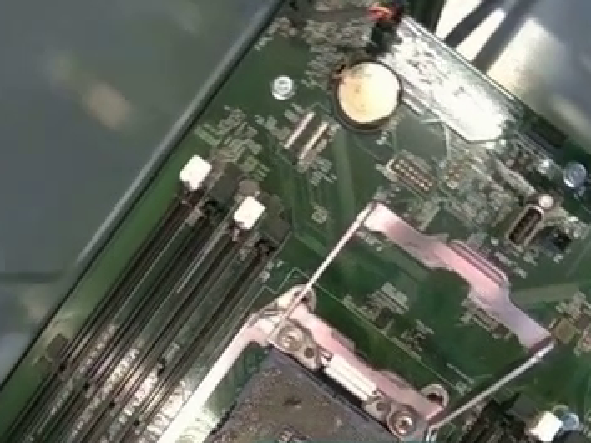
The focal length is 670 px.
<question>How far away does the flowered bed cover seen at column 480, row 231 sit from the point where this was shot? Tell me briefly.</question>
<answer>I can't tell, because I don't see any flowered bed cover.</answer>
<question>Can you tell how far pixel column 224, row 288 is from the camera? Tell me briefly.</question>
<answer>It's 8.6in away.</answer>
